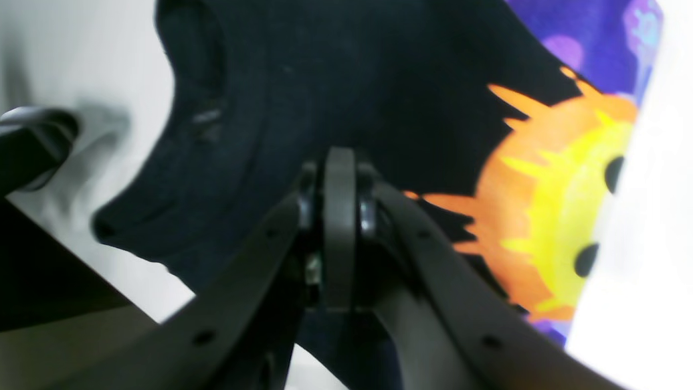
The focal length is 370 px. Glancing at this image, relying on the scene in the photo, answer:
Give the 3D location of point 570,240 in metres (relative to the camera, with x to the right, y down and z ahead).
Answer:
(0.094, 0.019, 0.153)

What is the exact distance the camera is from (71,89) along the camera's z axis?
374 millimetres

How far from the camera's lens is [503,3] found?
0.539 ft

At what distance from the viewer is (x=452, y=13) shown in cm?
17.6

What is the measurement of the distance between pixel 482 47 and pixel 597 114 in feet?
0.185

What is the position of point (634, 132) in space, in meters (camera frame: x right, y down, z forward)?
(0.118, -0.026, 0.150)

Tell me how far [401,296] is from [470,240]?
94 millimetres

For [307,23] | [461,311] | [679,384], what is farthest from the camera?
[307,23]

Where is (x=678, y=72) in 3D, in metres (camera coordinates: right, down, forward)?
(0.130, -0.048, 0.144)

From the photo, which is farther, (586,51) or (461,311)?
(586,51)

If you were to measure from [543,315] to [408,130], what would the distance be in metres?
0.104

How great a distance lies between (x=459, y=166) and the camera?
0.170 m

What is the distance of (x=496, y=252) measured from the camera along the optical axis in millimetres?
160

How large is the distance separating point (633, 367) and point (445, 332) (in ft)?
0.463

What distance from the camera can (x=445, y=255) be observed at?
0.078m

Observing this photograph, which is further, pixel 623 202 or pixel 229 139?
pixel 229 139

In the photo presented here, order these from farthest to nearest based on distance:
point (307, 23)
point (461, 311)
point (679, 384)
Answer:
point (307, 23) > point (679, 384) > point (461, 311)

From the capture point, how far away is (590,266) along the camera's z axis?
15.3 centimetres

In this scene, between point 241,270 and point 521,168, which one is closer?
point 241,270

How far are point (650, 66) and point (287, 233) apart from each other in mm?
159

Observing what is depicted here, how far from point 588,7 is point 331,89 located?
12.1 centimetres

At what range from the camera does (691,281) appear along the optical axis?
140 mm

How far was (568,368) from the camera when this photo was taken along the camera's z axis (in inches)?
2.06
